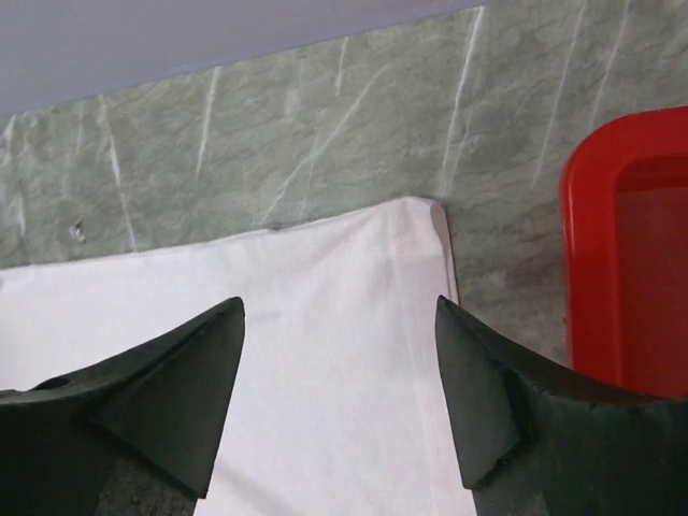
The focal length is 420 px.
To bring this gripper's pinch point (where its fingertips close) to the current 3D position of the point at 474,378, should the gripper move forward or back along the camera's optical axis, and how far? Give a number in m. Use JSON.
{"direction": "back", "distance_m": 0.049}

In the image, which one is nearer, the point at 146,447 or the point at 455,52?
the point at 146,447

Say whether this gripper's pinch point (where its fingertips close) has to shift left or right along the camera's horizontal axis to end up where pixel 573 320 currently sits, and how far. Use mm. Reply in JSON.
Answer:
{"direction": "right", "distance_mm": 73}

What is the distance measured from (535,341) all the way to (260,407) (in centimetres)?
16.3

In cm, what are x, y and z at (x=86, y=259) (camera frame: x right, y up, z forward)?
(-18.6, -0.2, 29.3)

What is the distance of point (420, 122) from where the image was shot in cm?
21.3

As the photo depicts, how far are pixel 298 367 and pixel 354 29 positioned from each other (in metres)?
0.188

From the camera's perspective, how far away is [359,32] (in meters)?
0.219

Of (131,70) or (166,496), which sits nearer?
(166,496)

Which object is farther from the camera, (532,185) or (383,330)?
(383,330)

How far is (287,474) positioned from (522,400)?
224 millimetres

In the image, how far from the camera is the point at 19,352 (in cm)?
32.3

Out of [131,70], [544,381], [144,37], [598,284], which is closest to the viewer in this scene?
[544,381]

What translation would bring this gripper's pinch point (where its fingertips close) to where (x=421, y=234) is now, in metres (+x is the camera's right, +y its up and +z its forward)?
(0.041, 0.029, 0.068)

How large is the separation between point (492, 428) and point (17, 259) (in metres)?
0.364

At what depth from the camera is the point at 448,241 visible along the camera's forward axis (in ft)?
0.701

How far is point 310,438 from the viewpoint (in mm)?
249

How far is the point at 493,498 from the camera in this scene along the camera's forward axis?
88mm

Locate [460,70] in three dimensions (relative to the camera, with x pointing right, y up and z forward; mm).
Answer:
(52, 90, 205)

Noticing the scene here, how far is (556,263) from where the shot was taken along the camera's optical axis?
199mm

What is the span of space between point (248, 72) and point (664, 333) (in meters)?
0.247

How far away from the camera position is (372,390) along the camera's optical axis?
0.234m

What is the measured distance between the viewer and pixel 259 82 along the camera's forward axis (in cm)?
23.9

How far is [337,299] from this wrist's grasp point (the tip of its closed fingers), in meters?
0.087

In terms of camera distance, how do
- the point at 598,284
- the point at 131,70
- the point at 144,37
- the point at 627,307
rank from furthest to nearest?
1. the point at 131,70
2. the point at 144,37
3. the point at 627,307
4. the point at 598,284

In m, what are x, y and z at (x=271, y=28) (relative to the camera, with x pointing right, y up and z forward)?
(-0.043, 0.121, 0.223)

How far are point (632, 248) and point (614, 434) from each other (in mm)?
167
